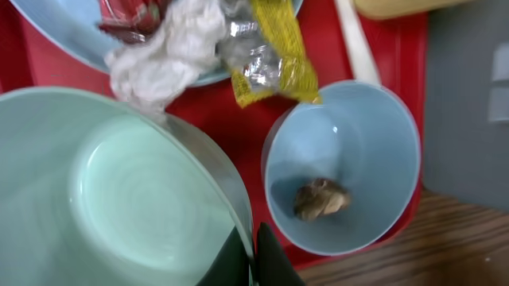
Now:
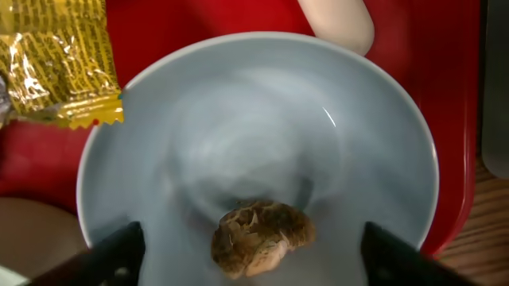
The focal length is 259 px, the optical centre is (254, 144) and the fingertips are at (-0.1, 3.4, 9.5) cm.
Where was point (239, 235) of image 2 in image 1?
[318, 190]
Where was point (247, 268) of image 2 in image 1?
[325, 207]
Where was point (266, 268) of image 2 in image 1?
[333, 210]
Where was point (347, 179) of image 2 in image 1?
[362, 176]
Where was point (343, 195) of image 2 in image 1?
[360, 184]
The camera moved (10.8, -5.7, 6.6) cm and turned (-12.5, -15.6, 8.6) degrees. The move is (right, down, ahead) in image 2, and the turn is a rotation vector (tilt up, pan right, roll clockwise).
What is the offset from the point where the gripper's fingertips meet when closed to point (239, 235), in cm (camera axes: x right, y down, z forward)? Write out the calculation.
In image 1: (318, 190)
Lens distortion: small
Without the rotation = (318, 190) rotated by (12.5, 15.6, -8.6) degrees = (402, 118)
Parallax in x = 402 - 239 = 163 px
Pixels from centre = 402 - 254 = 148 px
Depth = (focal length * move right - pixels from centre * move ahead) / parallax = (259 * 10.8 - 148 * 6.6) / 163 = (2797.2 - 976.8) / 163 = 1820.4 / 163 = 11.2 cm
Right of the camera = (x - centre x) * depth / focal length = (239 - 254) * 11.2 / 259 = -0.6 cm
Down from the camera = (y - centre y) * depth / focal length = (235 - 144) * 11.2 / 259 = 3.9 cm
From the fingertips = (right, down, depth) - fingertips = (-0.6, 3.9, 11.2) - (-0.1, 3.4, 9.5) = (-0.5, 0.5, 1.7) cm
Between the fingers? maybe
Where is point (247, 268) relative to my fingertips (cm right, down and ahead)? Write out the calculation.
In image 1: (325, 207)
Lens distortion: small
Without the rotation = (325, 207) rotated by (12.5, 15.6, -8.6) degrees = (412, 135)
Parallax in x = 412 - 247 = 165 px
Pixels from centre = 412 - 254 = 158 px
Depth = (focal length * move right - pixels from centre * move ahead) / parallax = (259 * 10.8 - 158 * 6.6) / 165 = (2797.2 - 1042.8) / 165 = 1754.4 / 165 = 10.6 cm
Right of the camera = (x - centre x) * depth / focal length = (247 - 254) * 10.6 / 259 = -0.3 cm
Down from the camera = (y - centre y) * depth / focal length = (268 - 144) * 10.6 / 259 = 5.1 cm
From the fingertips = (right, down, depth) - fingertips = (-0.3, 5.1, 10.6) - (-0.1, 3.4, 9.5) = (-0.2, 1.7, 1.1) cm
Between the fingers? no
